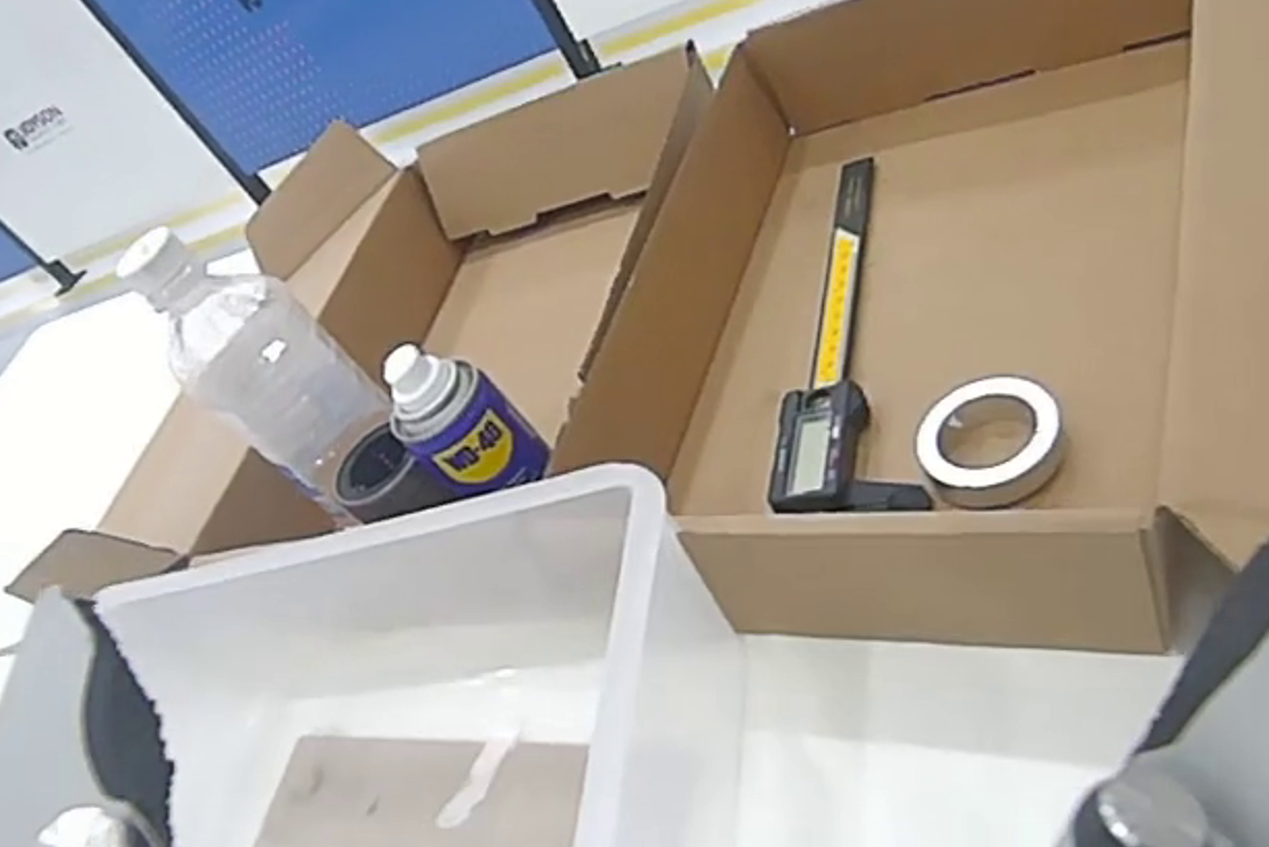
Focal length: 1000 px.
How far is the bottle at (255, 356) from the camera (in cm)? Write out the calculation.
True span ≈ 12.7 cm
Endpoints: (126, 252), (358, 439)
Span in the image = √((358 − 126)² + (439 − 252)²) = 298 px
Depth = focal length × true span ÷ span in the image = 1000 × 12.7 ÷ 298 = 42.6 cm
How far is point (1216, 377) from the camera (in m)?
0.26
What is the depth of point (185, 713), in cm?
50.5
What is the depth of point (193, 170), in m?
3.69
